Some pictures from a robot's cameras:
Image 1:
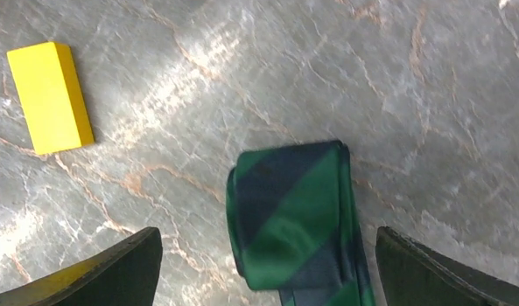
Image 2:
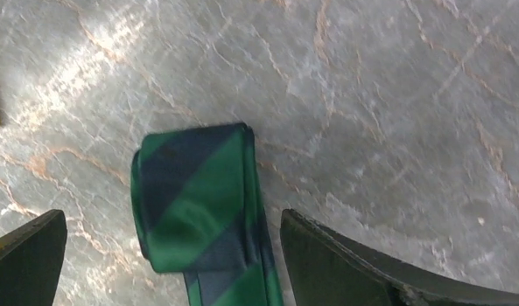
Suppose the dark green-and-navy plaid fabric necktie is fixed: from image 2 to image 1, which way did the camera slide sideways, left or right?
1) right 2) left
2
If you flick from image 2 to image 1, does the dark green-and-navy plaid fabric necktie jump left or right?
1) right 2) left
1
